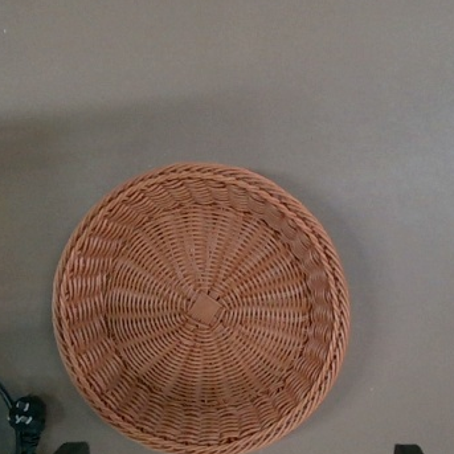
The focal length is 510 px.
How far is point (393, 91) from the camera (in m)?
0.523
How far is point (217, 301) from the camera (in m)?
0.539
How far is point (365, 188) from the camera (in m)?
0.536
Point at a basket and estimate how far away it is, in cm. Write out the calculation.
Pixel: (203, 290)
Edges: (53, 310), (348, 310)
Size in pixels = 348 − 53 = 295 px
Physical size ≈ 29.0 cm
Distance = focal length × physical size ÷ size in pixels = 510 × 29.0 ÷ 295 = 50.1 cm
